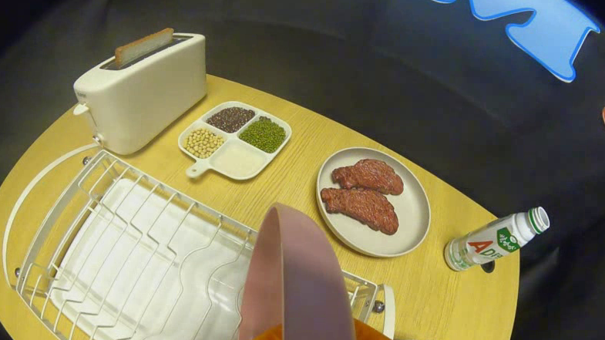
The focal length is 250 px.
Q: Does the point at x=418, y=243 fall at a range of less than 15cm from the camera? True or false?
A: false
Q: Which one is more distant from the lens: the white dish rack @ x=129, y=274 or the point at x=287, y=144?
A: the point at x=287, y=144
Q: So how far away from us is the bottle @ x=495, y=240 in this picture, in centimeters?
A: 25.3cm
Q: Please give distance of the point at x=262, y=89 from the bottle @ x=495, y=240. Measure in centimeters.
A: 54.2cm
